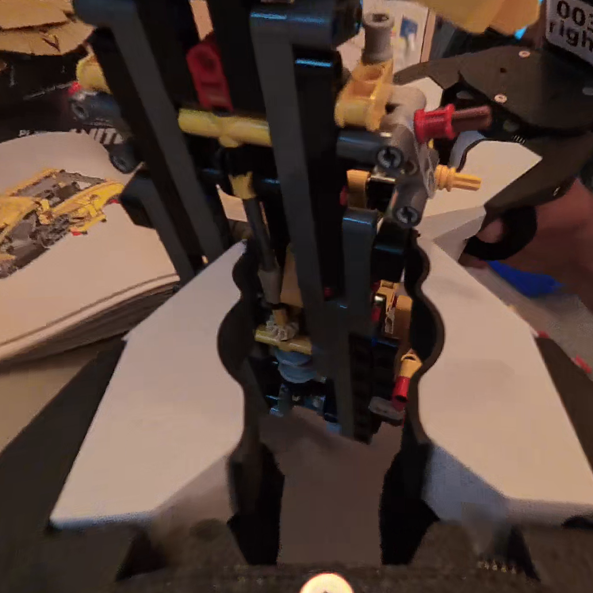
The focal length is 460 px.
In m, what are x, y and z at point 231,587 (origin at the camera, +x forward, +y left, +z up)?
(0.053, 0.007, -0.032)

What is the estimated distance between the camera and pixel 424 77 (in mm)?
224

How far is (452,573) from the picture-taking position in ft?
0.170

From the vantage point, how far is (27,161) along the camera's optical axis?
1.141ft

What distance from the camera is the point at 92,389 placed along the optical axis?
3.36 inches

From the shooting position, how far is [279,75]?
0.269 ft

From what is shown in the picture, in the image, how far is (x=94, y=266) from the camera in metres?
0.285

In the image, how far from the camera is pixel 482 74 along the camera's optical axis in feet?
0.707

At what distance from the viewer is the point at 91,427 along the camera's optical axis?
78 millimetres

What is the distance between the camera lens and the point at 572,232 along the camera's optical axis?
0.245m
